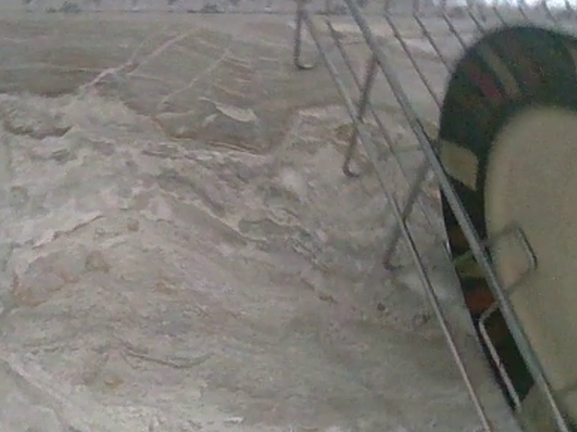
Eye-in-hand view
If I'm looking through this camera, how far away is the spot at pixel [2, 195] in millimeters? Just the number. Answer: 354
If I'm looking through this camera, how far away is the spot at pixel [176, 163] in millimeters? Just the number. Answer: 394
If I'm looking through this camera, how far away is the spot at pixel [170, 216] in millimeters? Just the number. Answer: 368
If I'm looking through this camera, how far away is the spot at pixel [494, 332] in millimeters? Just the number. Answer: 331
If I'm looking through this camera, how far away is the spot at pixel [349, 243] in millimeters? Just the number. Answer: 381
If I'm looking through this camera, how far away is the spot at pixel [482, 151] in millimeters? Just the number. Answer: 299
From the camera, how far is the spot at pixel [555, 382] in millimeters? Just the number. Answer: 295
